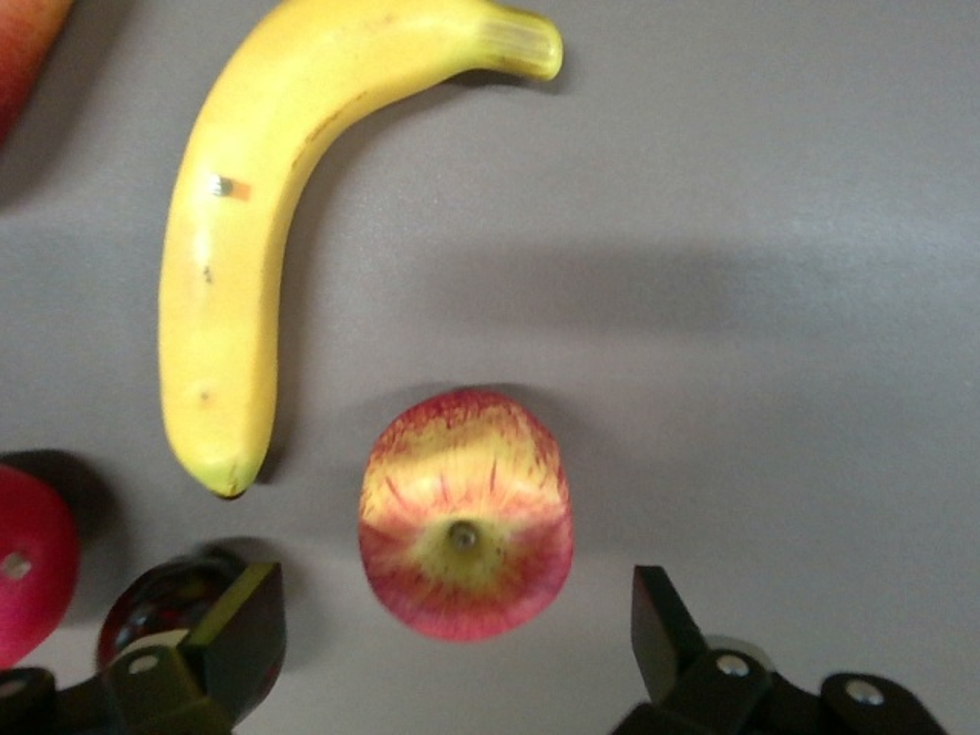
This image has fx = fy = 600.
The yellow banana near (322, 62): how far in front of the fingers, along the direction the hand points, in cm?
It's 2.0cm.
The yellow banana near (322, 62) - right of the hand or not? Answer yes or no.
No
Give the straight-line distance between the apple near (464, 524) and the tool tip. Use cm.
Looks like 2.0cm.
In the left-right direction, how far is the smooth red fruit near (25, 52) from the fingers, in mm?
About 133mm left.
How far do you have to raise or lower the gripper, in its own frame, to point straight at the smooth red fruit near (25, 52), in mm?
Move 158mm up.
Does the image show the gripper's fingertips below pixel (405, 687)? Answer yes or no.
No.
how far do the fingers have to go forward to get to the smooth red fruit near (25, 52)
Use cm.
Around 3.0cm forward.
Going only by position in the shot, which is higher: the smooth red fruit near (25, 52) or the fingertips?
In the shot, the smooth red fruit near (25, 52) appears higher than the fingertips.
